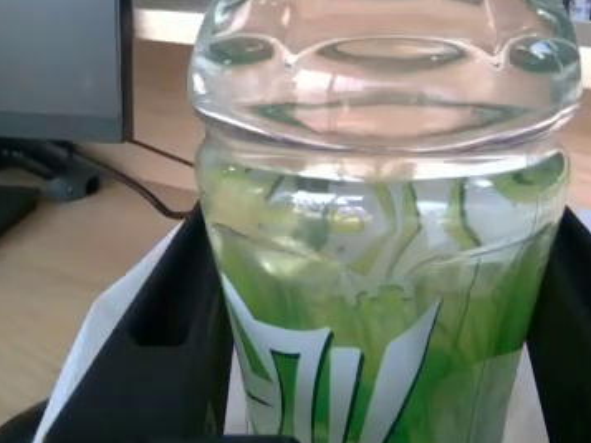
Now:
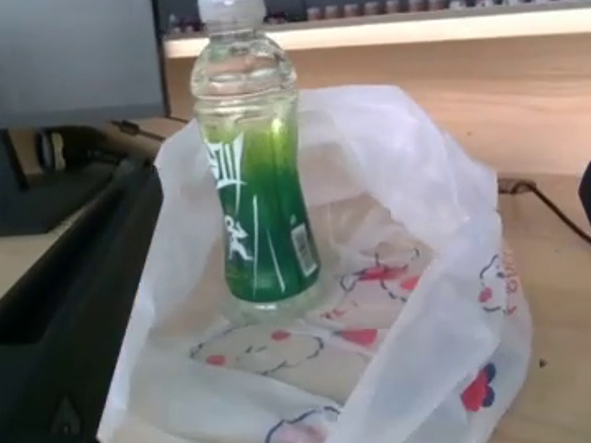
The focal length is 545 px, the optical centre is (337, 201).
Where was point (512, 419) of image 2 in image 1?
out of view
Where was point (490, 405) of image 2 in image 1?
out of view
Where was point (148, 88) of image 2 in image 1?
[106, 91]
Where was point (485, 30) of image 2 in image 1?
out of view
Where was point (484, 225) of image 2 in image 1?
out of view
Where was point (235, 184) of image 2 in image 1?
out of view
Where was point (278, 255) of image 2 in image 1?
out of view
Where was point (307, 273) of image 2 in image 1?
out of view
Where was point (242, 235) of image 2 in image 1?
out of view
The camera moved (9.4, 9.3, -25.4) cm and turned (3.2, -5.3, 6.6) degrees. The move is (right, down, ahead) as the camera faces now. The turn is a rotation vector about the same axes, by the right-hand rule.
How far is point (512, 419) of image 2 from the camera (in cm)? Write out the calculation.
Same point in image 1: out of view, so can't triangulate
Depth by eye ≈ 28.8 cm
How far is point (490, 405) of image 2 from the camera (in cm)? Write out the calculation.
Same point in image 1: out of view, so can't triangulate
Depth by eye ≈ 27.2 cm
